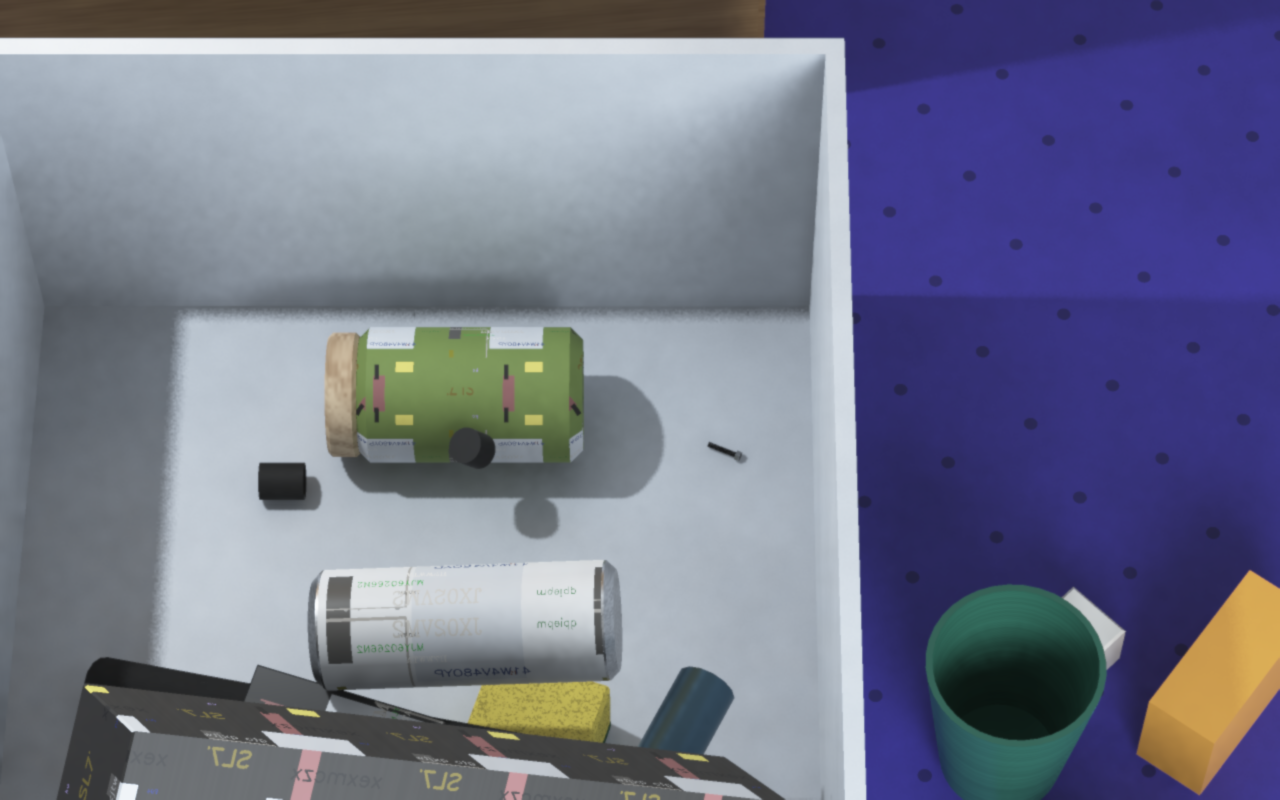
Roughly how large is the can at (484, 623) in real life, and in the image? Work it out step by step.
True span ≈ 13.6 cm
Opposite edges: (308, 630), (621, 619)
Apparent span = sqrt((621 - 308)^2 + (630 - 619)^2) = 313 px
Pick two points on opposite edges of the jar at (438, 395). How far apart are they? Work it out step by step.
True span ≈ 12.3 cm
Opposite edges: (324, 395), (583, 395)
Apparent span = 583 - 324 = 259 px
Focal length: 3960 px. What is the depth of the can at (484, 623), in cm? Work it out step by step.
Distance from the camera = focal length * true span / apparent span = 3960 * 13.6 / 313 = 172.1 cm
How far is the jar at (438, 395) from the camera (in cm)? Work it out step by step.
Distance from the camera = focal length * true span / apparent span = 3960 * 12.3 / 259 = 188.1 cm
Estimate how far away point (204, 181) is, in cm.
188.4
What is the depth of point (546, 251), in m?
1.937
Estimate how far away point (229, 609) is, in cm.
189.5
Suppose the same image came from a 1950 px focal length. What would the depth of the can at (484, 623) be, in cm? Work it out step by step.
Distance from the camera = focal length * true span / apparent span = 1950 * 13.6 / 313 = 84.7 cm
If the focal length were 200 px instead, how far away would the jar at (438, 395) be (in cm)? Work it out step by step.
Distance from the camera = focal length * true span / apparent span = 200 * 12.3 / 259 = 9.5 cm
